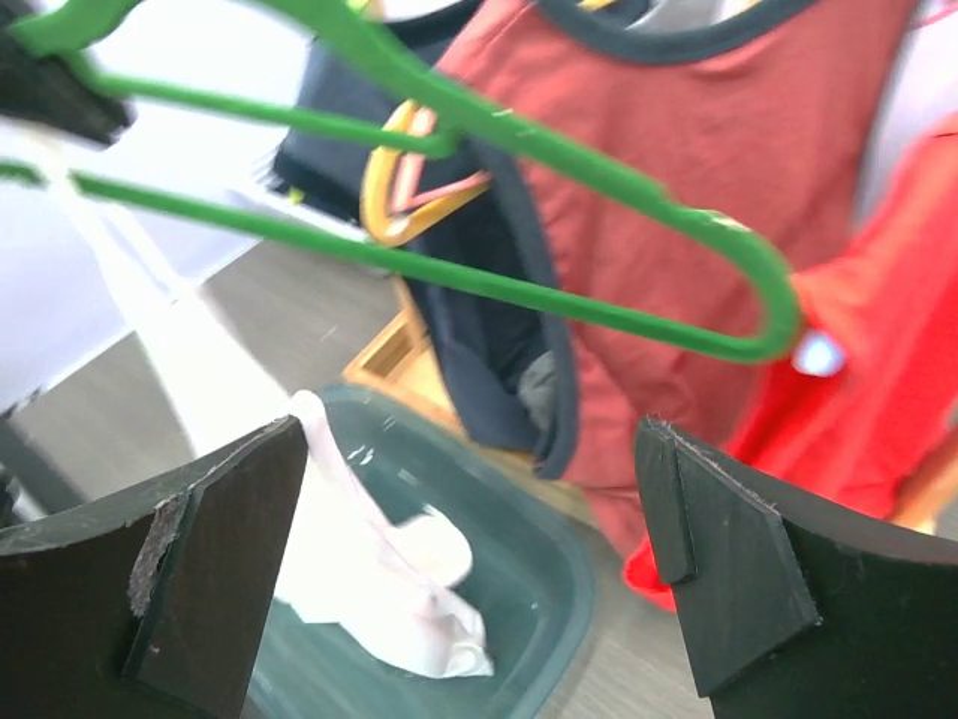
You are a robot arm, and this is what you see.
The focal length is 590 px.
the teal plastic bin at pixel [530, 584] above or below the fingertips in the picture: Below.
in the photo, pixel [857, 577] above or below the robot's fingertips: Below.
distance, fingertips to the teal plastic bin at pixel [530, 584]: 16.7 in.
